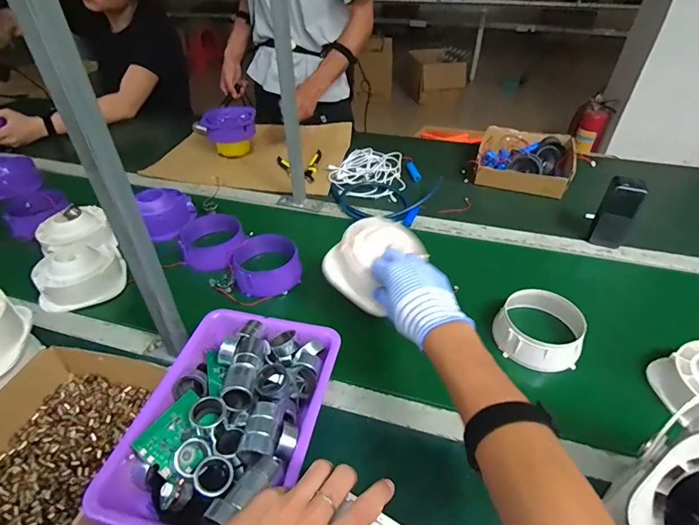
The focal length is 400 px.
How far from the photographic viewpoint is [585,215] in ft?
2.769

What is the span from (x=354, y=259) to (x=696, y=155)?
222.5cm

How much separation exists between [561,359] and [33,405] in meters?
0.708

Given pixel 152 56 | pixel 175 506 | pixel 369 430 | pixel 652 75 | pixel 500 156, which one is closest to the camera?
pixel 175 506

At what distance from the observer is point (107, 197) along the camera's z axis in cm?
43.6

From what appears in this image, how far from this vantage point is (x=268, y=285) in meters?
0.687

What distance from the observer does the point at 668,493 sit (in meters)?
0.335

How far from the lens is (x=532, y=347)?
0.563 metres

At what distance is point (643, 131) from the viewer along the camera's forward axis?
201.9 centimetres

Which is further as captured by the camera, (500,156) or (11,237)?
(500,156)

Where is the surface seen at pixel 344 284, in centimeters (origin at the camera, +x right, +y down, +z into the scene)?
(-0.7, 3.2, 56.5)

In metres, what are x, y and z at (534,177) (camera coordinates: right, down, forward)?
(0.418, -0.191, 0.893)

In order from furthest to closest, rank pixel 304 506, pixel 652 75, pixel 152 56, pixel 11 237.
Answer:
pixel 652 75 > pixel 152 56 > pixel 11 237 > pixel 304 506

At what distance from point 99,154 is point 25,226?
57.5cm

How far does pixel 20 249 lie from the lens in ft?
2.695

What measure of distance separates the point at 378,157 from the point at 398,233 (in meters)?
0.500

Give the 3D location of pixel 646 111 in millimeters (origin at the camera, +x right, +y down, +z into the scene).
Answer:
(1476, -751, 1966)

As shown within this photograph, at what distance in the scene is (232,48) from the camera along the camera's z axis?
116.3cm

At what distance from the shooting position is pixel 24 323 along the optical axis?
0.513 m

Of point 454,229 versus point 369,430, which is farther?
point 454,229

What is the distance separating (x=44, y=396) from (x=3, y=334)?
102 millimetres

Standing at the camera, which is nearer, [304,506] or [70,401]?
[304,506]

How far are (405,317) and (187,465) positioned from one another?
0.938 ft
